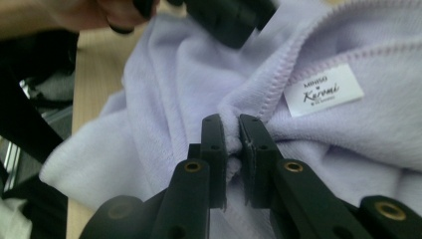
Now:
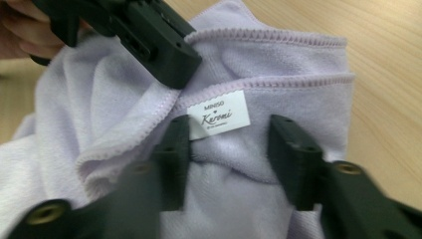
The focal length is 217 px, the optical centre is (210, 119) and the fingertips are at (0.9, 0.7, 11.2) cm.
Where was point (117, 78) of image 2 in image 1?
[200, 57]
